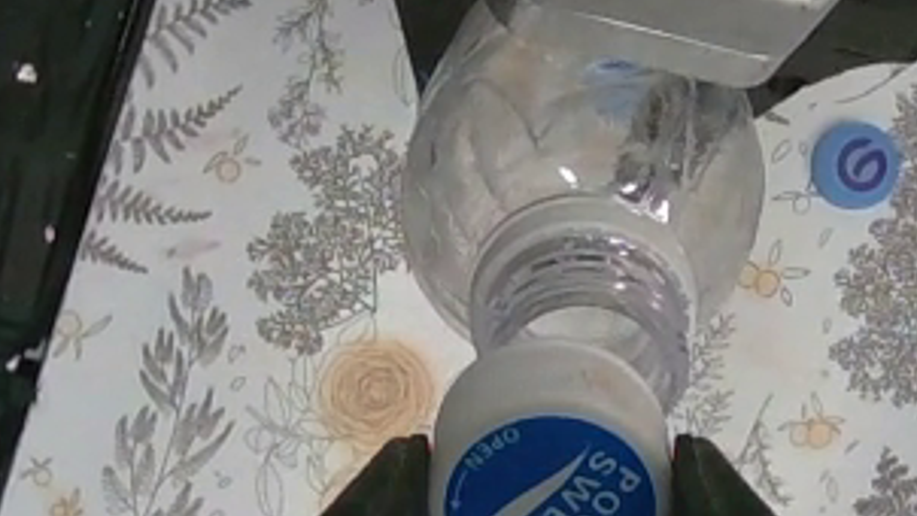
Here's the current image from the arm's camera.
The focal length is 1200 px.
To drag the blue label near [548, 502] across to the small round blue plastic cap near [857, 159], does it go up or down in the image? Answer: Up
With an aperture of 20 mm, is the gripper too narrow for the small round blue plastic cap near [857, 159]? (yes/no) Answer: Yes
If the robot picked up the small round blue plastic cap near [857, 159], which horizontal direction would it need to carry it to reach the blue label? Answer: Left
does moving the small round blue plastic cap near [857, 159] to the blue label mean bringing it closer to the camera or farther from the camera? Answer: Closer
